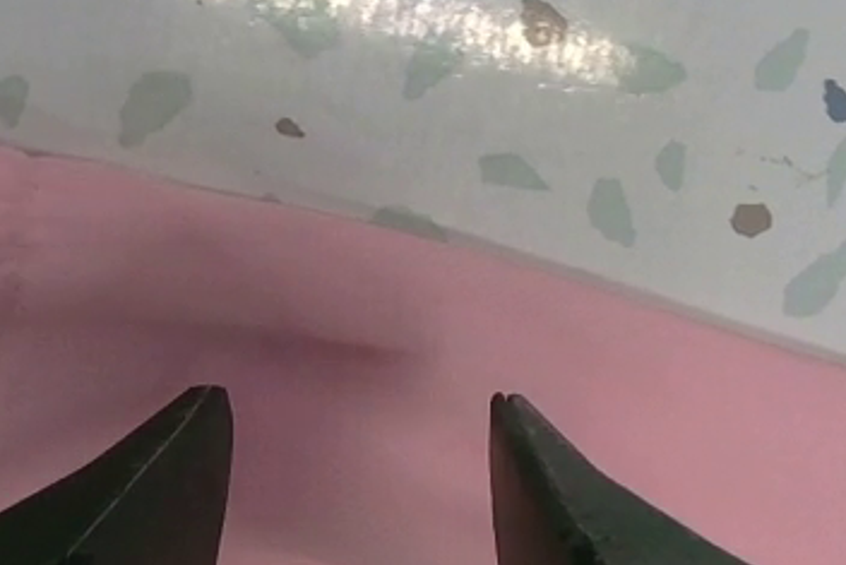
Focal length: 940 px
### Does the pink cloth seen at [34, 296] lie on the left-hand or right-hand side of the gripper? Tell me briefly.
Left, as far as I can tell.

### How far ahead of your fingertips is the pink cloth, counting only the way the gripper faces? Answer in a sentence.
The pink cloth is 2.0 centimeters ahead.

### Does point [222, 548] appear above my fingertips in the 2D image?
No.

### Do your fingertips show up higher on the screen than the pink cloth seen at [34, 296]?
No.

